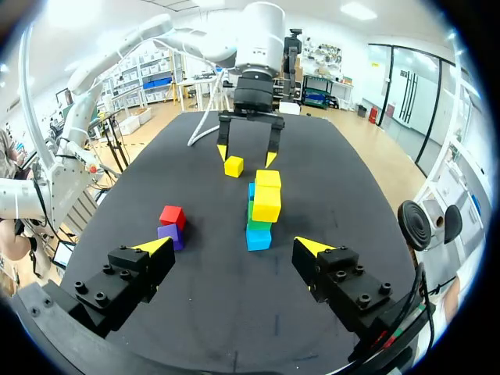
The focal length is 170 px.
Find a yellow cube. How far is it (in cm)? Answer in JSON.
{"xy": [233, 166], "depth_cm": 33.3}
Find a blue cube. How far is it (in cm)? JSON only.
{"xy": [258, 238], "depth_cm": 20.9}
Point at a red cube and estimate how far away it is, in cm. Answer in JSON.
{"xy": [173, 215], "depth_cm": 23.6}
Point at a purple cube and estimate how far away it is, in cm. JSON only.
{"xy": [169, 230], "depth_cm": 21.4}
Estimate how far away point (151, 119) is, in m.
2.861
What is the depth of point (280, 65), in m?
0.264
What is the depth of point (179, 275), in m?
0.193
